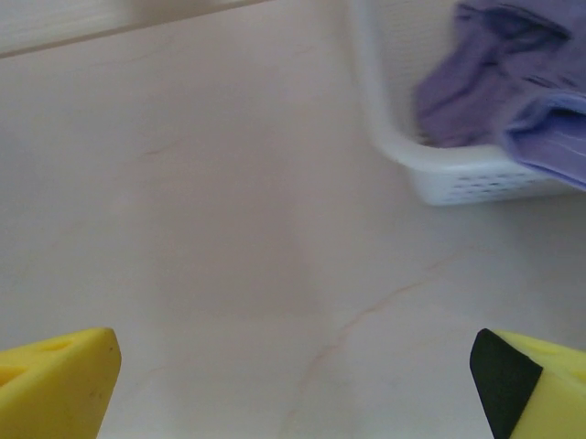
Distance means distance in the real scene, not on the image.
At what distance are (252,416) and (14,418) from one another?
0.189 m

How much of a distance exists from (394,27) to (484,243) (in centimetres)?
25.4

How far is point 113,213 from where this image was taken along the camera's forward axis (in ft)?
1.085

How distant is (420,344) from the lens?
0.227 m

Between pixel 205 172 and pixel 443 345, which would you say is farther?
pixel 205 172

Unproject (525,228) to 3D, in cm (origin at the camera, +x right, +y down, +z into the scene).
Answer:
(16.4, 0.6, 25.0)

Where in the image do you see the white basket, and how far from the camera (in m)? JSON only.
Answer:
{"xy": [403, 146], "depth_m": 0.177}

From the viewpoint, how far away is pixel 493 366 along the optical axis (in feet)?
0.279

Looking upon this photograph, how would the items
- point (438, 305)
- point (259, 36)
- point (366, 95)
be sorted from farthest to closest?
1. point (259, 36)
2. point (438, 305)
3. point (366, 95)

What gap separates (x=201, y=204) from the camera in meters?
0.316

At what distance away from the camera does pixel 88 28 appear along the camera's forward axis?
503 millimetres

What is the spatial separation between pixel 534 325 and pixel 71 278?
34.8 cm

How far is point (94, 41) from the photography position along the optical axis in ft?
1.610

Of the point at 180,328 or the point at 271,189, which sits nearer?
the point at 180,328

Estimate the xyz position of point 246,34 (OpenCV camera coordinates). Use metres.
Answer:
(-0.053, -0.222, 0.429)

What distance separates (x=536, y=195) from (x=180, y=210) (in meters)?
0.279

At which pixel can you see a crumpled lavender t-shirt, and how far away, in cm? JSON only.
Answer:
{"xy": [494, 82], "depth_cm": 27.6}

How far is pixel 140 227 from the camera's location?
31.7 centimetres

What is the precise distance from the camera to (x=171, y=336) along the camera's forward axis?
262 millimetres
